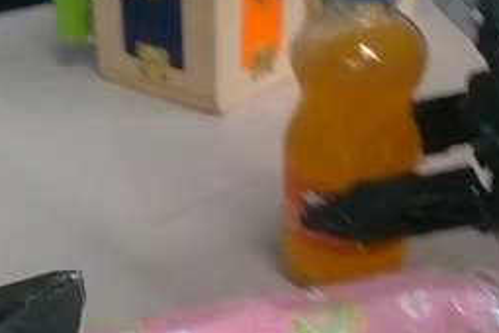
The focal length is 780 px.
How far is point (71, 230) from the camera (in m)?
0.389
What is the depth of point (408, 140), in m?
0.297
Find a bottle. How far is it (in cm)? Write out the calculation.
Position in the image: (361, 53)
Opposite edges: (296, 110), (411, 117)
Apparent span = sqrt((411 - 296)^2 + (117 - 110)^2) = 115 px
Real span: about 4.4 cm
Distance from the camera = focal length * real span / apparent span = 780 * 4.4 / 115 = 29.8 cm
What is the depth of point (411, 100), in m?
0.297
